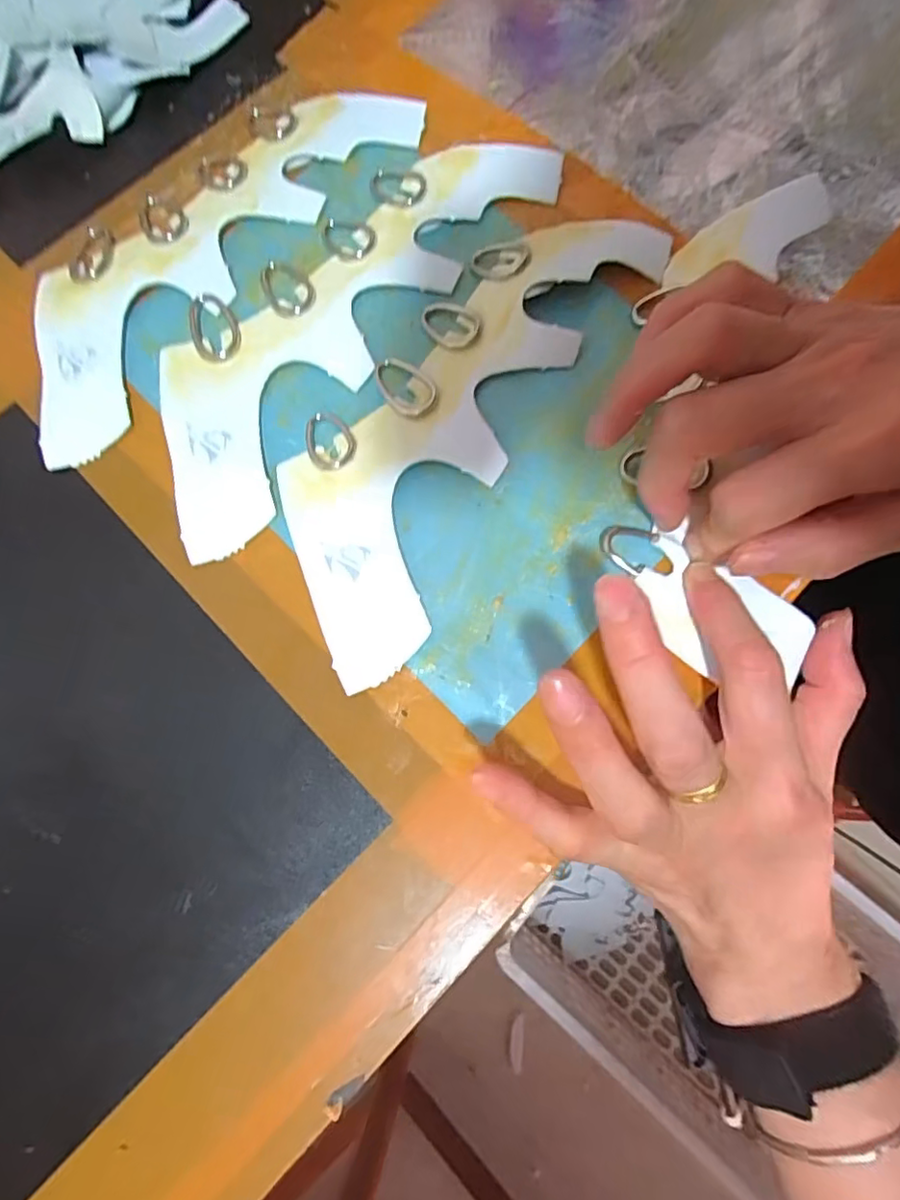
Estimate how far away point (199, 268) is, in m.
0.270
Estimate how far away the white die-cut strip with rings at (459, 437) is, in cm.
24.8
